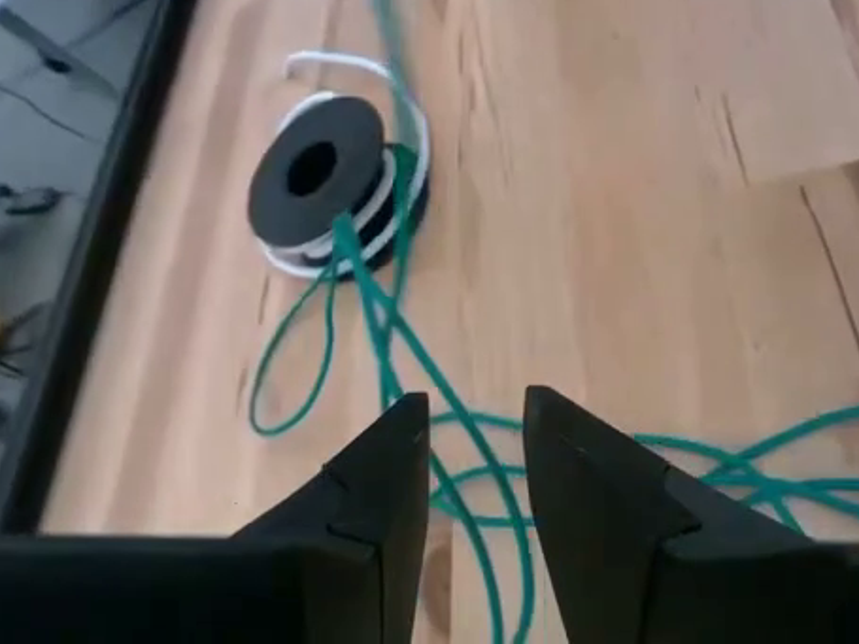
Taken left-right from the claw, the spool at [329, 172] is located 0.051 metres to the left.
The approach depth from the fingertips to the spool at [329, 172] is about 0.155 metres.
